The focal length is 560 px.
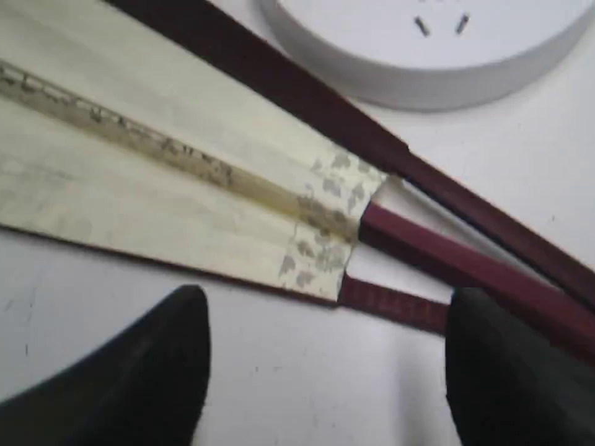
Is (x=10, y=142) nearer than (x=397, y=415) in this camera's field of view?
No

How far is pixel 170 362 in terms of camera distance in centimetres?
9.8

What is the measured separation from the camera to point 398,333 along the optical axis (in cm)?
20.0

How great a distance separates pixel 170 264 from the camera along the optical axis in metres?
0.216

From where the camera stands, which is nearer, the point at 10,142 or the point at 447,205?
the point at 447,205

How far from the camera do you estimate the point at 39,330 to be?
21.6cm

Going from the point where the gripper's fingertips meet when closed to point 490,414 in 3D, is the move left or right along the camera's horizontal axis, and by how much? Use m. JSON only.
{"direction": "right", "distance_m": 0.025}

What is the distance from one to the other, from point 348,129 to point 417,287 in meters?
0.063

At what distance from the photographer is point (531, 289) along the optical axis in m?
0.178

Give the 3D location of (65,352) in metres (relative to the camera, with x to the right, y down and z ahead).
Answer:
(-0.083, 0.046, 0.213)

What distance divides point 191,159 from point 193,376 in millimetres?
122

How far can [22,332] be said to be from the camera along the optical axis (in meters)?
0.217

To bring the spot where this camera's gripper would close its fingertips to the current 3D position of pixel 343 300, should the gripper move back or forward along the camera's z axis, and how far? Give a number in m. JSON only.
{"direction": "forward", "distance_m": 0.081}

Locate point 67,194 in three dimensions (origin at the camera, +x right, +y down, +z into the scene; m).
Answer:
(-0.089, -0.011, 0.225)

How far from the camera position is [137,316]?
0.213 meters

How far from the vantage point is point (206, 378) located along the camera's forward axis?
121mm

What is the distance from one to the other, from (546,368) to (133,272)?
0.167 m

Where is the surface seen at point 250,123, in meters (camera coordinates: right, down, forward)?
(-0.018, -0.039, 0.220)

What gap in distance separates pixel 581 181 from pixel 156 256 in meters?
0.160

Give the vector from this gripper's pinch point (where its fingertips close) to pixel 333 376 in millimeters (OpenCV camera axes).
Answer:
(6, 31, 77)

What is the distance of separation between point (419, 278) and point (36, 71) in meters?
0.171

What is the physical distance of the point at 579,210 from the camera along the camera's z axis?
7.94 inches

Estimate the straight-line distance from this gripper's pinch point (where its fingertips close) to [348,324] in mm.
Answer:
83

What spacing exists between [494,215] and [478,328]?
3.73 inches
